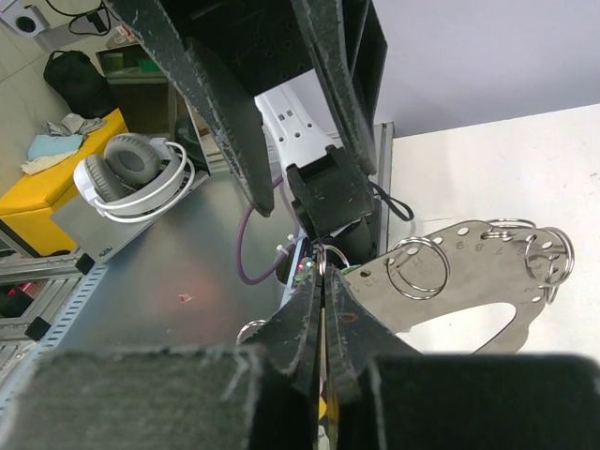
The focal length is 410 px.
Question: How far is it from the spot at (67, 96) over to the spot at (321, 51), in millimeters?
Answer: 3004 millimeters

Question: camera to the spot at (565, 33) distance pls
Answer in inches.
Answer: 22.6 inches

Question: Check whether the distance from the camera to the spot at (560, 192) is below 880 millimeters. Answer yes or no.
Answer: Yes

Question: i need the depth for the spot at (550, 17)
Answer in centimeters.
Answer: 56.4 centimeters

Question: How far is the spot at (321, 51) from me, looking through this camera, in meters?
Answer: 0.145 meters

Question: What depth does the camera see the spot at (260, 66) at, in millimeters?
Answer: 190 millimeters

